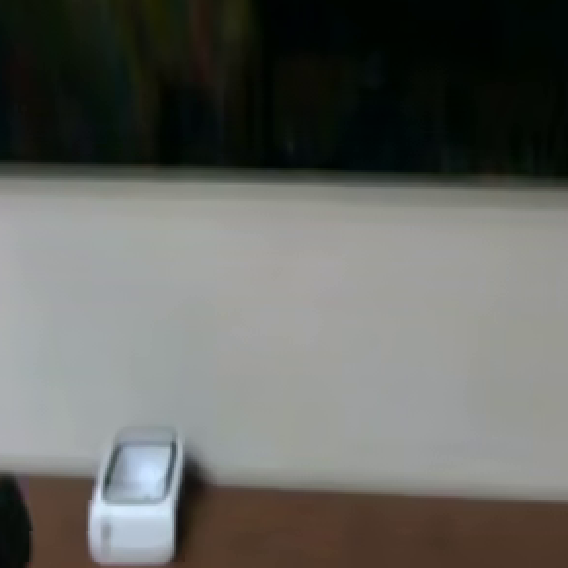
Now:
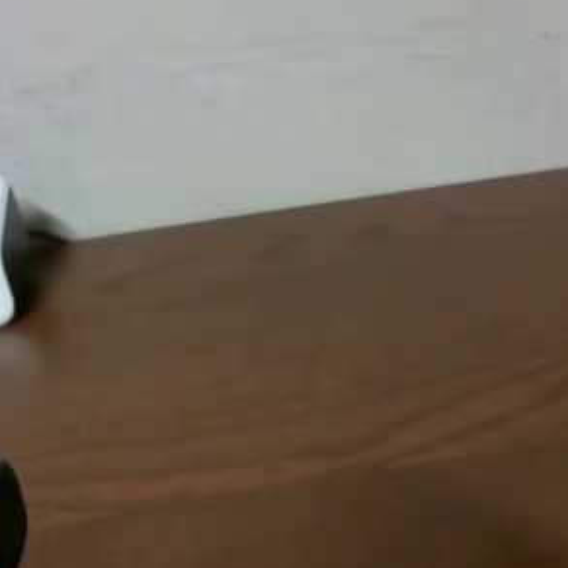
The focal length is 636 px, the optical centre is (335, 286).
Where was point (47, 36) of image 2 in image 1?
[234, 349]
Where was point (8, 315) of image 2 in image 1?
[168, 559]
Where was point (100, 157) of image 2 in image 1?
[247, 429]
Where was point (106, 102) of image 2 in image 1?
[262, 396]
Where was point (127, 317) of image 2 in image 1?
out of view
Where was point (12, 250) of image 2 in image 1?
[178, 505]
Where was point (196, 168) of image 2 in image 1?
[314, 449]
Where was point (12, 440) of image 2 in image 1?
out of view
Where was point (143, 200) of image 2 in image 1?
[270, 463]
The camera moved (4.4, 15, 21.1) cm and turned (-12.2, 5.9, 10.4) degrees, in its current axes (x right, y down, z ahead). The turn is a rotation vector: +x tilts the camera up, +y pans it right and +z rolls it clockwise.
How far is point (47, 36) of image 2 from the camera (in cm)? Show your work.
In image 1: (234, 349)
Lens distortion: small
Without the rotation = (234, 349) rotated by (12.2, -5.9, -10.4) degrees = (167, 237)
Shift in y = 237 - 36 = 201 px
Pixels from centre = 237 - 286 = -49 px
Depth = (focal length · move down - pixels from centre · move ahead) / shift = (636 · 15 - (-49) · 21.1) / 201 = (9540 - (-1033.9)) / 201 = 10573.9 / 201 = 52.6 cm
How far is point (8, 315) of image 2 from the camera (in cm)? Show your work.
In image 1: (168, 559)
Lens distortion: small
Without the rotation = (168, 559) rotated by (12.2, -5.9, -10.4) degrees = (149, 445)
Shift in x = 149 - 8 = 141 px
Pixels from centre = 149 - 335 = -186 px
Depth = (focal length · move right - pixels from centre · move ahead) / shift = (636 · 4.4 - (-186) · 21.1) / 141 = (2798.4 - (-3924.6)) / 141 = 6723 / 141 = 47.7 cm
